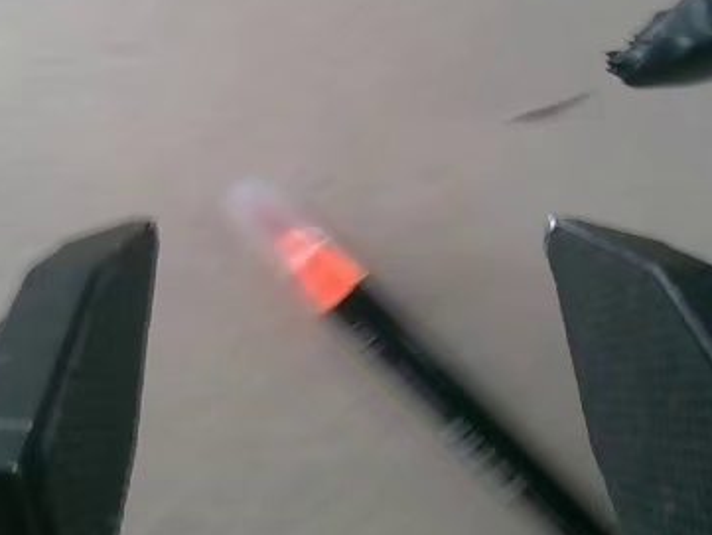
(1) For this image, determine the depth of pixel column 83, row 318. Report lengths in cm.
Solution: About 7.0 cm
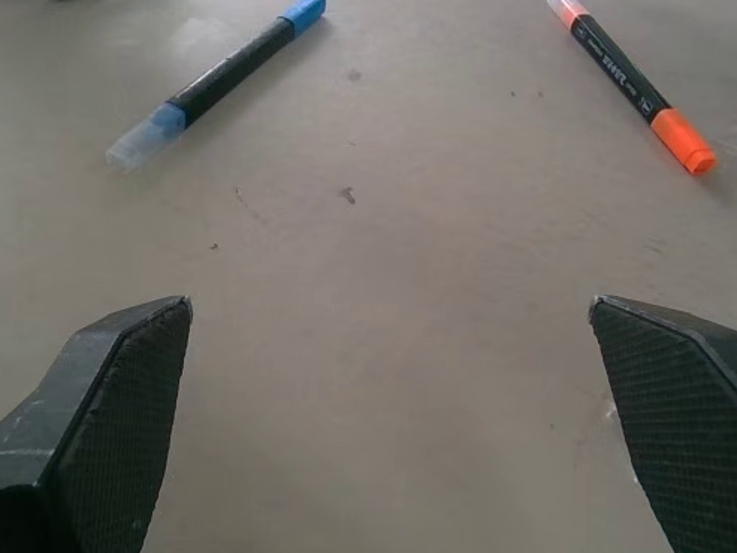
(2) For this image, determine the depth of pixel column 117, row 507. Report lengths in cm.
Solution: About 6.7 cm
